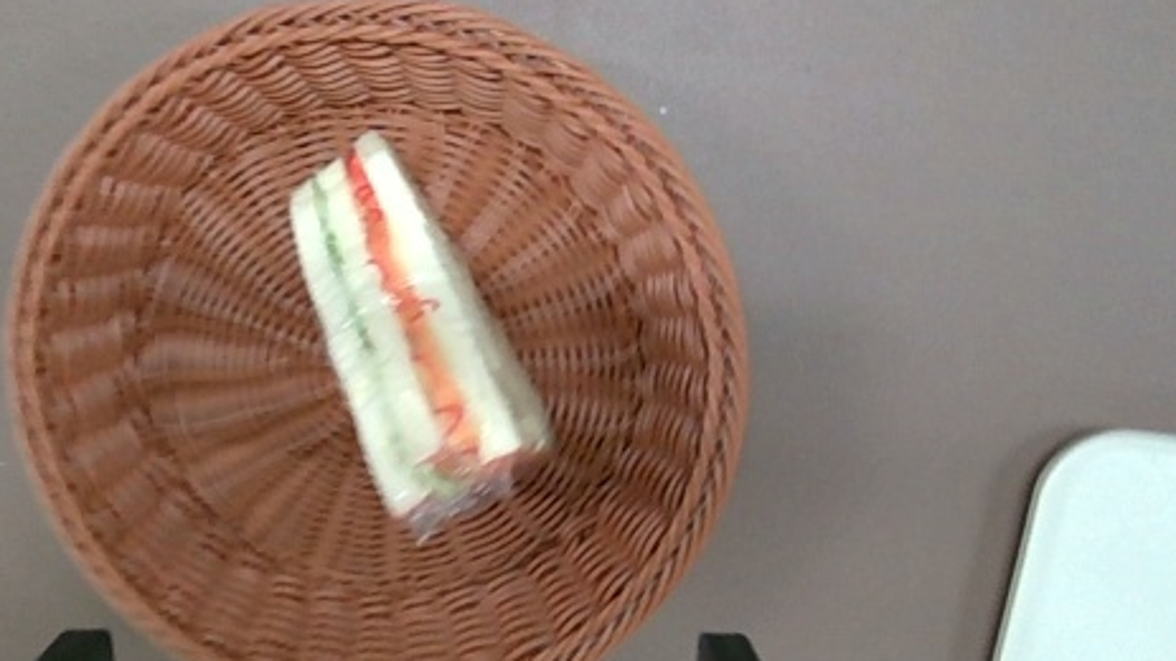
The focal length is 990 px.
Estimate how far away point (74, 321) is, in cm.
40.5
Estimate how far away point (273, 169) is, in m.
0.412
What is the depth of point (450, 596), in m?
0.442
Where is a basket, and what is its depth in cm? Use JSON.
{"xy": [184, 420], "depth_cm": 43.7}
